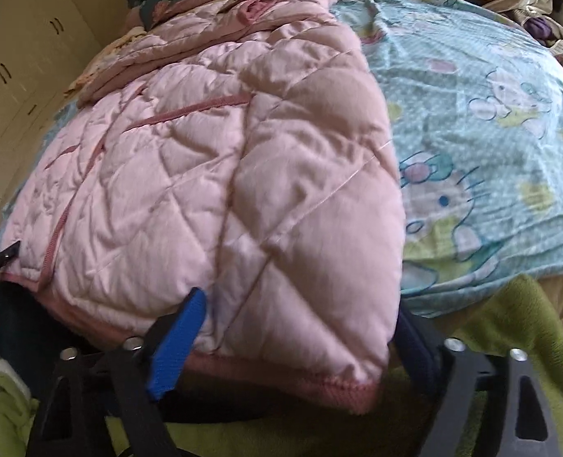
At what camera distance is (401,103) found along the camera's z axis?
160 millimetres

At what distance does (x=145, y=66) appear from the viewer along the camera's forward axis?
11.62 inches

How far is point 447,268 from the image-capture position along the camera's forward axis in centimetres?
10.3

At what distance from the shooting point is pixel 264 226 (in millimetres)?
109

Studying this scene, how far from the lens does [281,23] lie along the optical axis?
0.243m

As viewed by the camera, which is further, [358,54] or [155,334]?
[358,54]

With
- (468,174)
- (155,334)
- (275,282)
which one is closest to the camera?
(155,334)

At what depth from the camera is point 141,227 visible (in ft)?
0.413

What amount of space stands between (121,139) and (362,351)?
0.760ft

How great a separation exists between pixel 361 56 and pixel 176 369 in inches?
9.09

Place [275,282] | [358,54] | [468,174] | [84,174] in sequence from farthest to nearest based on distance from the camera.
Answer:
1. [84,174]
2. [358,54]
3. [468,174]
4. [275,282]

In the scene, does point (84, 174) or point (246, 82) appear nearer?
point (246, 82)

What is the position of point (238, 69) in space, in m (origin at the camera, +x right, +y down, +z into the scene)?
(-0.037, -0.131, 0.178)

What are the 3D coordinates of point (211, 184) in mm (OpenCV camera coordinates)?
(-38, -24, 133)

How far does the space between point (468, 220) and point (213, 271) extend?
0.134 m

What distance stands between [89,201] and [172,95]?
0.384 feet

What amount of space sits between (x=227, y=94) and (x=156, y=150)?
0.066m

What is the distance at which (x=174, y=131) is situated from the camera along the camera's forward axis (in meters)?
0.161

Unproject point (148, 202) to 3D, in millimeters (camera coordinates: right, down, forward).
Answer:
(-79, -15, 134)

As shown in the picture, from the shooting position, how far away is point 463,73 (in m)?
0.158

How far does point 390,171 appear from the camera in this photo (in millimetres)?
113

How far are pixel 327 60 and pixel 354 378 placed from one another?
192 millimetres

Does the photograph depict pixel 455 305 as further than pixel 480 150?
No
